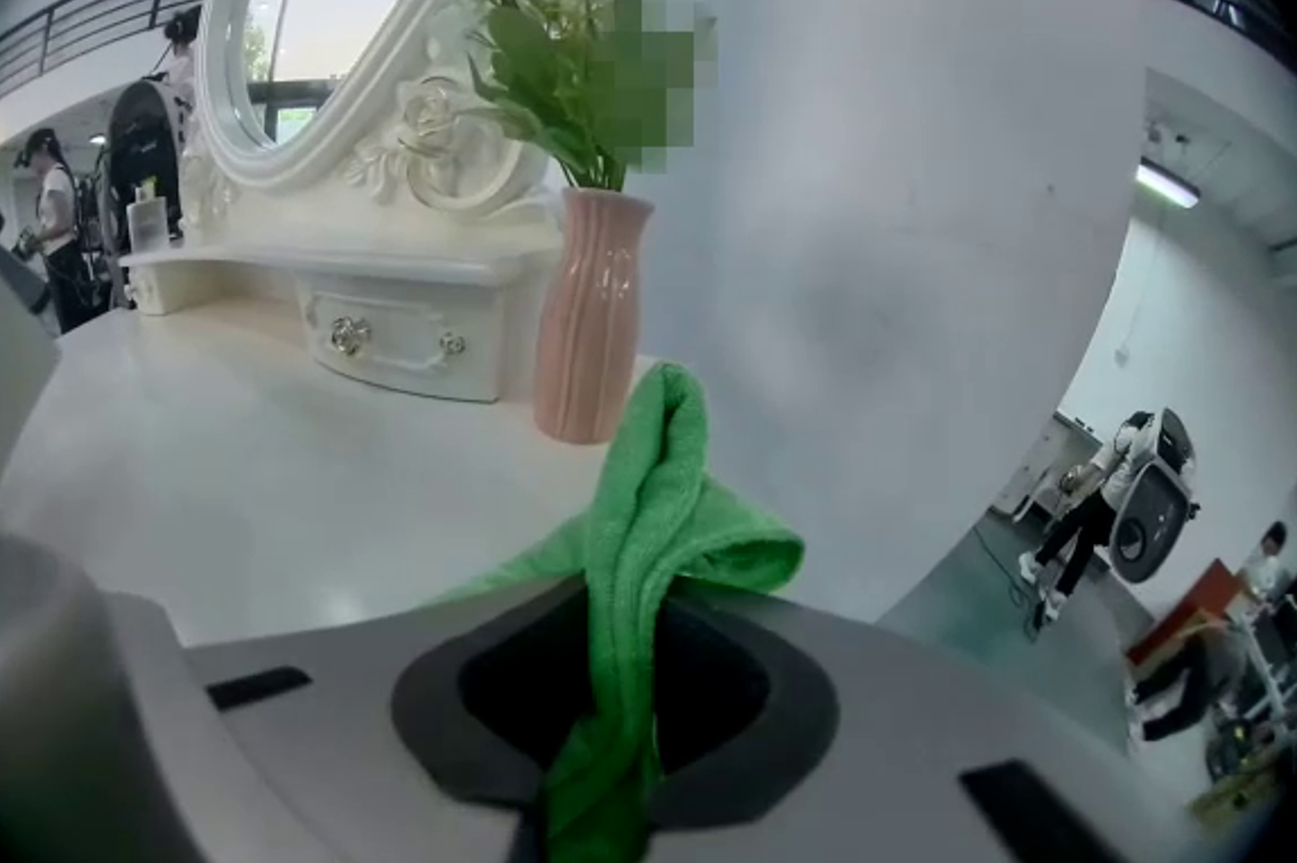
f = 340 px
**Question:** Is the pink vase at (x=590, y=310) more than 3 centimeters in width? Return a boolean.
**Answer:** True

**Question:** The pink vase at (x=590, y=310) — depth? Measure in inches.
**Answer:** Its depth is about 6.1 inches.

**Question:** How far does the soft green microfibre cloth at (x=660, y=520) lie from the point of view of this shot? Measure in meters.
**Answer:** About 0.093 meters from the camera.

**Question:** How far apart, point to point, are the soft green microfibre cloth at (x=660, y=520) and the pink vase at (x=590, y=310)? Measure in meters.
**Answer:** I get 0.103 meters.

